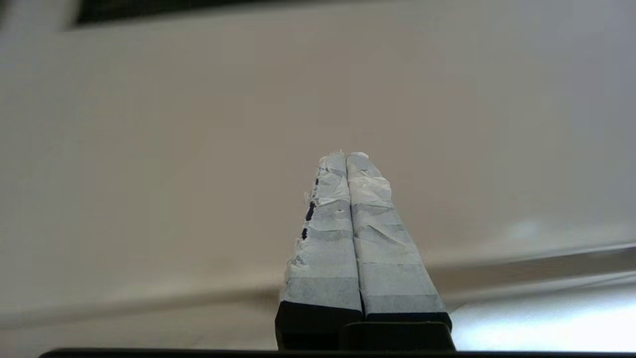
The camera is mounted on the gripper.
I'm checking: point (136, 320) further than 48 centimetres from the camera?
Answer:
no
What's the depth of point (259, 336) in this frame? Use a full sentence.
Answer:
The camera sees point (259, 336) at a depth of 20 centimetres.
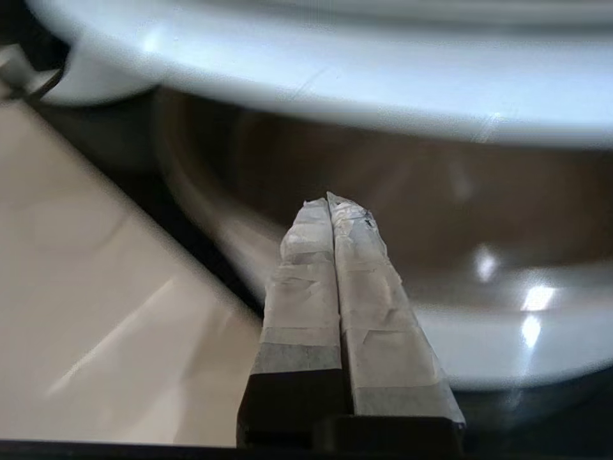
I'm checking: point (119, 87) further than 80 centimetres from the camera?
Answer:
no
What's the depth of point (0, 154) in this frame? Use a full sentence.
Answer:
The camera sees point (0, 154) at a depth of 44 centimetres.
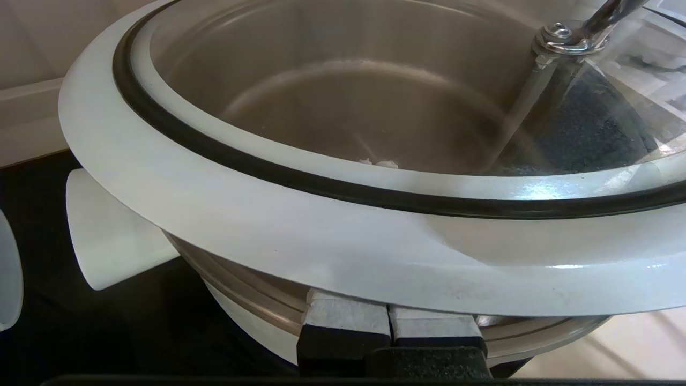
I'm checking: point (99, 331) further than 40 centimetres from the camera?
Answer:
no
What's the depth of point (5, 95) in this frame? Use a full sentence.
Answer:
The camera sees point (5, 95) at a depth of 32 centimetres.
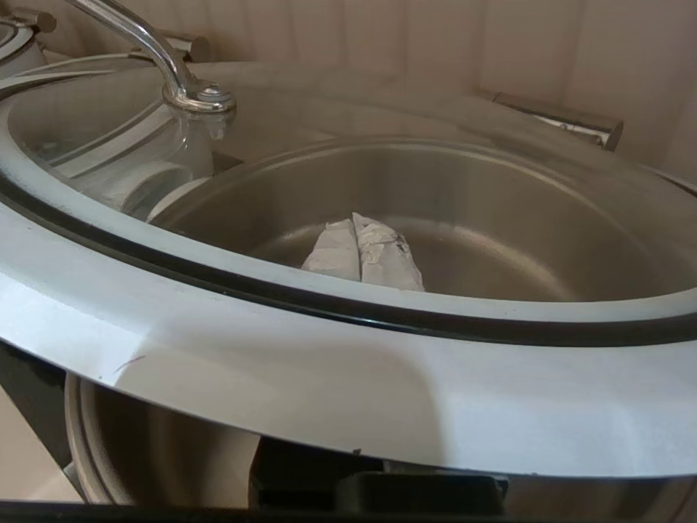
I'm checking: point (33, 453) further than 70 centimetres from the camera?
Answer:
no
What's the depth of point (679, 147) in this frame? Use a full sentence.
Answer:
The camera sees point (679, 147) at a depth of 36 centimetres.
